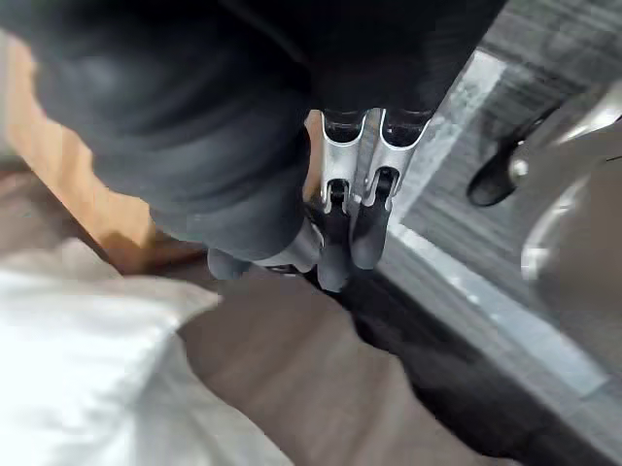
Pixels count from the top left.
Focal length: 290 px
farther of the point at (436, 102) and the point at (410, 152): The point at (410, 152)
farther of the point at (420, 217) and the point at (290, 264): The point at (420, 217)
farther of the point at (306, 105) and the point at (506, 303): The point at (506, 303)
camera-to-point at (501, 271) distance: 56.6 cm
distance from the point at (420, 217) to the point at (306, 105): 63.3 cm
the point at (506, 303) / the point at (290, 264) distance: 62.9 cm
